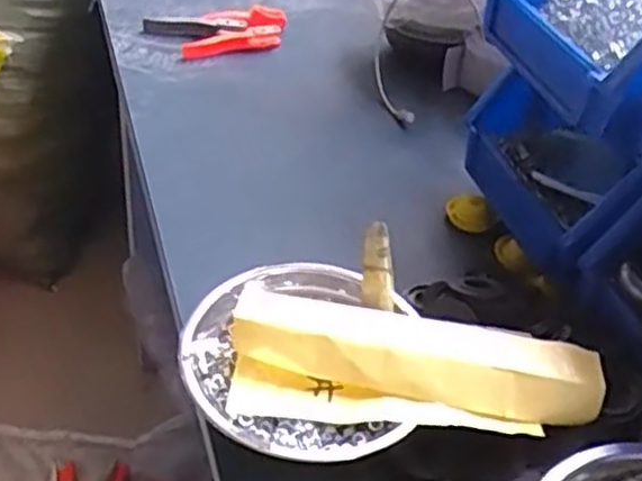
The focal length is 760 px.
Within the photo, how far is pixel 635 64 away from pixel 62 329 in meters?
1.079

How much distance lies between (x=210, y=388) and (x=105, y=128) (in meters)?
0.856

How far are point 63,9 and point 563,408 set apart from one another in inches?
36.33

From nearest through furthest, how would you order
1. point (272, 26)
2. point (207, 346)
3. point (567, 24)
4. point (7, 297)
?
point (207, 346), point (567, 24), point (272, 26), point (7, 297)

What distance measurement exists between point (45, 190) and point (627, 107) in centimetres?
101.2

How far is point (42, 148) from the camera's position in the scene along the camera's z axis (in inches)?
48.62

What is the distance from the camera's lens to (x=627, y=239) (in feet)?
1.840

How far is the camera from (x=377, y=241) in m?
0.541

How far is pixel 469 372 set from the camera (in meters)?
0.484

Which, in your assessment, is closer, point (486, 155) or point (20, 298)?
point (486, 155)

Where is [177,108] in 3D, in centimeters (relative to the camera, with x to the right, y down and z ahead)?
(-15.0, -13.8, 79.9)

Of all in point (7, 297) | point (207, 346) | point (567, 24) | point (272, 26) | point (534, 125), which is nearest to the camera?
point (207, 346)

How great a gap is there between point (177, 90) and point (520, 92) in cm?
36.1

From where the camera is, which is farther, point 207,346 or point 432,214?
point 432,214

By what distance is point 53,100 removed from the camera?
3.939ft

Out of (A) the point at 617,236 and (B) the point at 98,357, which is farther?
(B) the point at 98,357

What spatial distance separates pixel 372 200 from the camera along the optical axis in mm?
708

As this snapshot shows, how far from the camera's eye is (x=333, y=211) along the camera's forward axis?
69.0cm

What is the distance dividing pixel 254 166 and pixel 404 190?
14.4cm

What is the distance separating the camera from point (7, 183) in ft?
4.067

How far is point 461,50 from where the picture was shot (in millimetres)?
885

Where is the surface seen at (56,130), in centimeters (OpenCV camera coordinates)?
(-42.7, -17.7, 123.1)

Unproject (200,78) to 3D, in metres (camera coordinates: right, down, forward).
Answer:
(-0.134, -0.181, 0.853)
